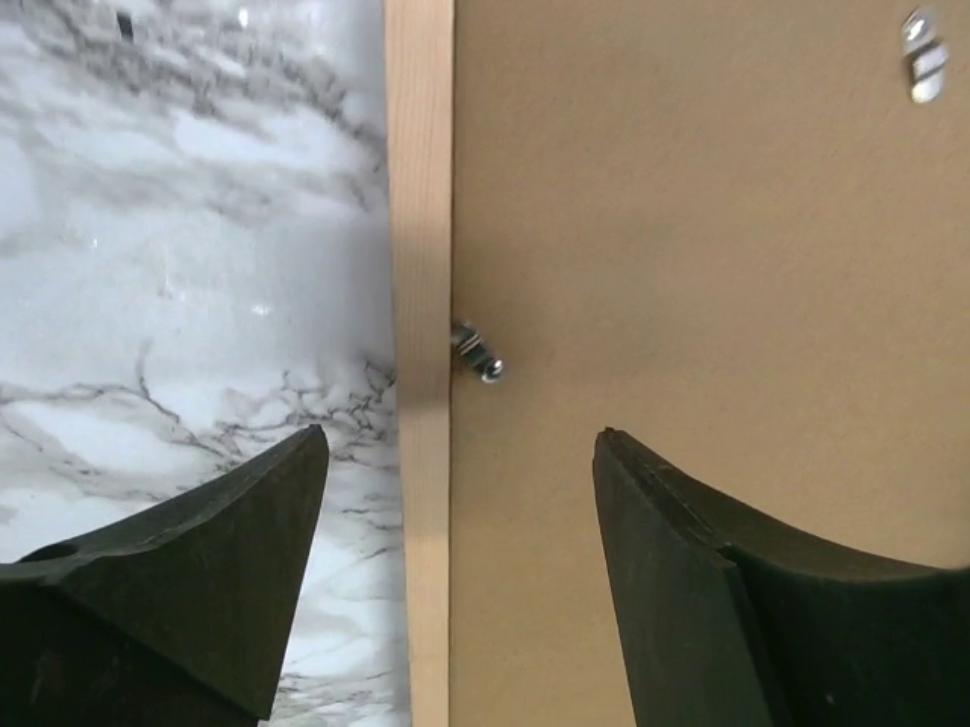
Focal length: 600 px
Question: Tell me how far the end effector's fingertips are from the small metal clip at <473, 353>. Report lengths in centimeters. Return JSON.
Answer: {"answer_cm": 3.8}

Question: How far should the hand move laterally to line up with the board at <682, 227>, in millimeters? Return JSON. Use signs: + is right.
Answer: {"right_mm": 63}

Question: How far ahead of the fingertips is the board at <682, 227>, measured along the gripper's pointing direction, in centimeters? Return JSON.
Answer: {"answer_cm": 6.2}

